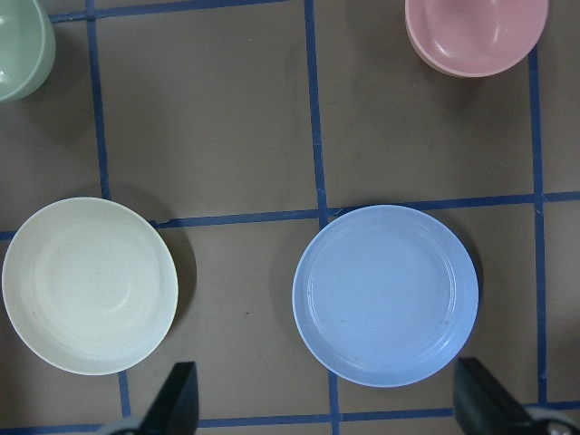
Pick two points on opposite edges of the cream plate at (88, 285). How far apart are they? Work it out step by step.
True span ≈ 20.0 cm
Edge pixels: (90, 198), (90, 374)
Apparent span = 374 − 198 = 176 px
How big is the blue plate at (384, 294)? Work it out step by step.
True span ≈ 20.0 cm
Edge pixels: (292, 296), (478, 296)
Apparent span = 478 − 292 = 186 px
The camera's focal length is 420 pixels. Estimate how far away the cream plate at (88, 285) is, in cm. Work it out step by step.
Depth = focal length × true span / apparent span = 420 × 20.0 / 176 = 47.7 cm
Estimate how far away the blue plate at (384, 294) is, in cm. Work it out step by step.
Depth = focal length × true span / apparent span = 420 × 20.0 / 186 = 45.2 cm
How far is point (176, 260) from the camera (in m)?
0.482
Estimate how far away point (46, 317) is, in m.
0.486
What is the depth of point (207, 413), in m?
0.493
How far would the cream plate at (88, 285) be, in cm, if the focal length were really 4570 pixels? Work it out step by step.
Depth = focal length × true span / apparent span = 4570 × 20.0 / 176 = 519.3 cm
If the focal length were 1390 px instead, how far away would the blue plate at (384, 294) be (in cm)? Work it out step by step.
Depth = focal length × true span / apparent span = 1390 × 20.0 / 186 = 149.5 cm
